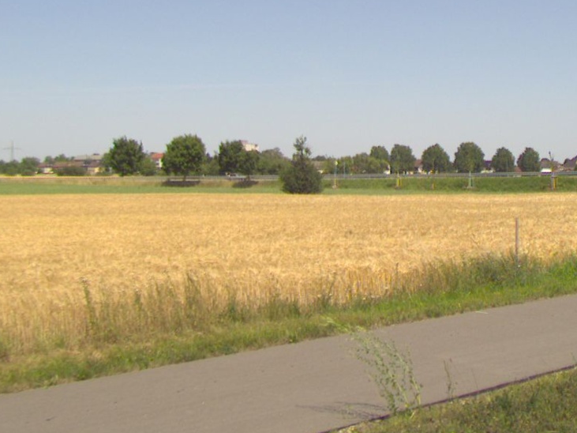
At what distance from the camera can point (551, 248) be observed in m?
15.5

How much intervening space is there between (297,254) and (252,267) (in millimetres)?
1653

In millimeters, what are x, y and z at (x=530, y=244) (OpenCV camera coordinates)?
(4696, 524, 14917)

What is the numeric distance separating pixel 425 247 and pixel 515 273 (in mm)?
2730

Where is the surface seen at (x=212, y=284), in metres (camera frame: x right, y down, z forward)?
(-1.07, 0.93, 11.54)

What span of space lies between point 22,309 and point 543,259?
9.61 metres

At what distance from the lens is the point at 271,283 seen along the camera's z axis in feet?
38.9

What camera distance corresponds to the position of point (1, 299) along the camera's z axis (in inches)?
398

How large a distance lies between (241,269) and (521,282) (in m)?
4.84

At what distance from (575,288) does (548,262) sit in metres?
2.50

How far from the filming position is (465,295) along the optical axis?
12.3m

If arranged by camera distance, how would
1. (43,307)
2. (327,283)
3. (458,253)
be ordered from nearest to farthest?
(43,307) < (327,283) < (458,253)

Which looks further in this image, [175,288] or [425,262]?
[425,262]

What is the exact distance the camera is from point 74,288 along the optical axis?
34.9 ft

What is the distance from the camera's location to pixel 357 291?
1266 centimetres

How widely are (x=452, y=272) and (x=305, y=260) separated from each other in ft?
8.74

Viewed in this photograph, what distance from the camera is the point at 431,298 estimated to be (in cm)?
1214

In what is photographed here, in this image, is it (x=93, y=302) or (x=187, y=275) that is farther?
(x=187, y=275)

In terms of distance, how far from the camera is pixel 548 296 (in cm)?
1225

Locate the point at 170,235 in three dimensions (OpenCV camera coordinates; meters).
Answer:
(-3.33, 0.50, 23.13)

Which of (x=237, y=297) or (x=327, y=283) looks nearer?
(x=237, y=297)

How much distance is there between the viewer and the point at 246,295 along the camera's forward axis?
1141cm

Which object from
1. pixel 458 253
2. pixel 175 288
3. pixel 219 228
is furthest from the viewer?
pixel 219 228
